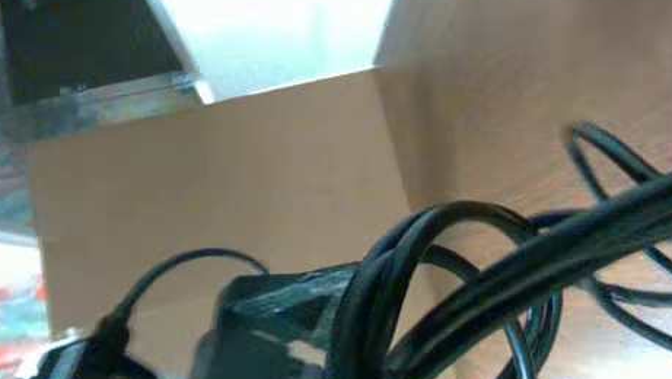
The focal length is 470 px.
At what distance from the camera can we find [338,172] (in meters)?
1.01

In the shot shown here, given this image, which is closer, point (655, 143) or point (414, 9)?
point (655, 143)

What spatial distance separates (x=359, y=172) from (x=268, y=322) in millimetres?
780

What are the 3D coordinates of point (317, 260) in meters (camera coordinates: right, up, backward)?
(-0.038, -0.146, -0.971)

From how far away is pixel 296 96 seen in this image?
1.05 m

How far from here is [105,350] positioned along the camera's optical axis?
187 millimetres

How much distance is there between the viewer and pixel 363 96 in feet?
3.44

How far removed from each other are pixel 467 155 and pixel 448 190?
0.11 m

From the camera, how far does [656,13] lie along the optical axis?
0.30 metres

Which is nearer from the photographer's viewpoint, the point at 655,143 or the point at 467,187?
the point at 655,143

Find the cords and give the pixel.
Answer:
(596, 254)

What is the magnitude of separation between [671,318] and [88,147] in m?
1.05

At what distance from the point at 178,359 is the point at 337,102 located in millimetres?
624

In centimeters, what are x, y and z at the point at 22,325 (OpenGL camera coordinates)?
(-155.7, -68.1, -237.7)

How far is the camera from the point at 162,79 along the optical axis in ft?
3.44

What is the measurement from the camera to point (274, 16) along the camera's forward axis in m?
0.81

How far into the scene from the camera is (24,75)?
105.9cm

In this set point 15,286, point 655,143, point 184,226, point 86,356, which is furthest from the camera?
point 15,286
